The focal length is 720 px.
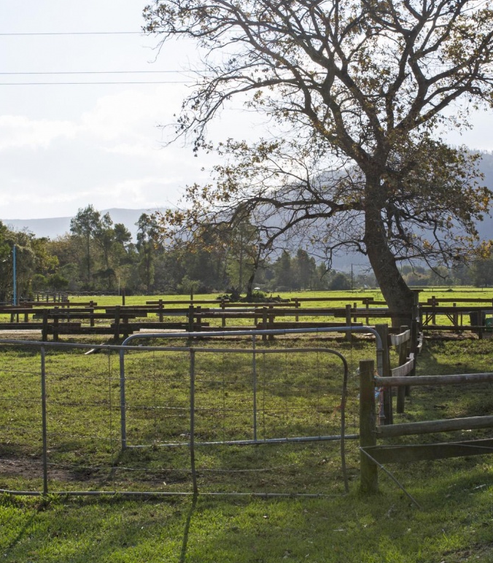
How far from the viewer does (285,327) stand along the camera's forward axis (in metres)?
23.9

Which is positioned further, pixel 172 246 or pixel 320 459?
pixel 172 246

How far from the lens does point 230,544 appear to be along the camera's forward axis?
6.04 metres

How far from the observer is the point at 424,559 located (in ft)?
17.8

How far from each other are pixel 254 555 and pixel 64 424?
19.2 feet

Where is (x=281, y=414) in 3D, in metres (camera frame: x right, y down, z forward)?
(0.56, 2.10, 11.43)

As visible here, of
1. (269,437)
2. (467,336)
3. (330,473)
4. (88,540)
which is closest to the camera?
(88,540)

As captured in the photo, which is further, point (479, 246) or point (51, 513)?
point (479, 246)

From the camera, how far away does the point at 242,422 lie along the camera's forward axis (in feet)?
35.1

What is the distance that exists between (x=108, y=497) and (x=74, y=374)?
8.60 meters

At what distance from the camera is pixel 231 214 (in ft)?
69.8

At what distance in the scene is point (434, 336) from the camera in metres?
23.2

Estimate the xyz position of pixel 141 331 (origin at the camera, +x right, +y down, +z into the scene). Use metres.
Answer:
(-3.84, 1.83, 26.78)

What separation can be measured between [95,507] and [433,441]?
496cm

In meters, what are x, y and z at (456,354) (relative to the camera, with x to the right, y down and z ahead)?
(5.88, 2.05, 19.89)

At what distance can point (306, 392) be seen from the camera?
13568 millimetres

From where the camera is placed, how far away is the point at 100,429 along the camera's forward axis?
10534 millimetres

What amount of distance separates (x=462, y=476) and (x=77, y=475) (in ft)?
14.1

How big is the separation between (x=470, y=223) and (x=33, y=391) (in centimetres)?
1235

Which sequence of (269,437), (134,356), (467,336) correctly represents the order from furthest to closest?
1. (467,336)
2. (134,356)
3. (269,437)

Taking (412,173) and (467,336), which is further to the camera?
(467,336)

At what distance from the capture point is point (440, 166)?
18938 millimetres

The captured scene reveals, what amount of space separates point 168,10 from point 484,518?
19.5 m
